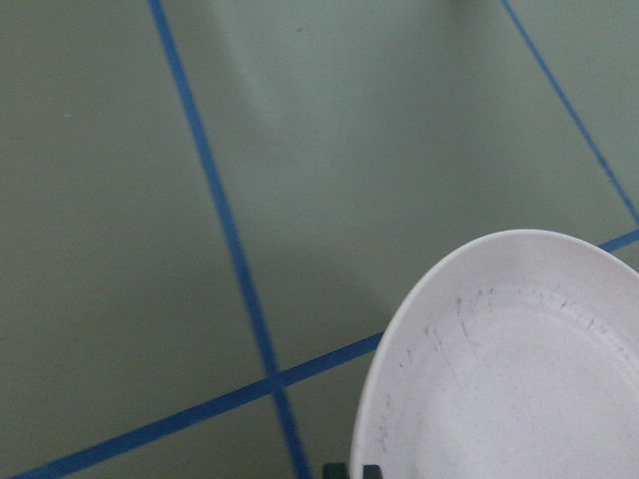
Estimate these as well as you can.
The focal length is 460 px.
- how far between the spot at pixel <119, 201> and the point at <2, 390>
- 0.129 metres
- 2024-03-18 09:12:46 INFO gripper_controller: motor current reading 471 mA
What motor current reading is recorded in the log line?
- 471 mA
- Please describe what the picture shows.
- The picture shows part of a pale pinkish-white bowl at the lower right, on a dull grey surface marked with crossing blue lines.
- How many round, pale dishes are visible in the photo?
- There is one round, pale dish visible.
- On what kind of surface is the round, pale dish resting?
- A greyish surface with blue lines
